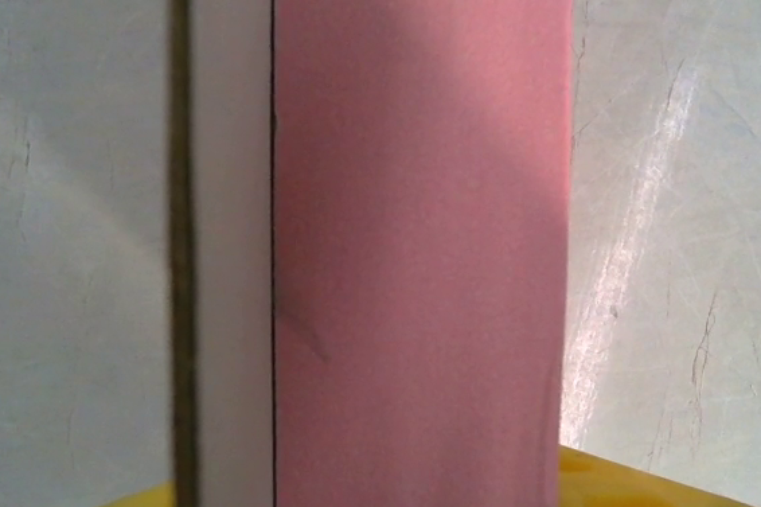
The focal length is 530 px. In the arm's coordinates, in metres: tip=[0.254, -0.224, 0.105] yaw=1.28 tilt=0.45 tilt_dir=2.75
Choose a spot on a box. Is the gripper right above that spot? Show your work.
Box: pixel (418, 253)
Where the gripper would land: (415, 467)
Gap right in the picture ≈ -0.002 m
Gap up in the picture ≈ 0.037 m
Picture right, in the arm's axes = (cos(yaw), sin(yaw)) = (cos(1.28), sin(1.28)) = (0.287, 0.958)
Picture up, in the arm's axes = (-sin(yaw), cos(yaw)) = (-0.958, 0.287)
Move = gap right × picture right + gap up × picture up = -0.002 × (0.287, 0.958) + 0.037 × (-0.958, 0.287) = (-0.036, 0.009) m
Goal = tip + move = (0.254, -0.224) + (-0.036, 0.009) = (0.218, -0.215) m
Length of the move = √((-0.036)² + 0.009²) = 0.037 m
Lined up (within 0.02 m)? 0.037 ≥ 0.02, so no
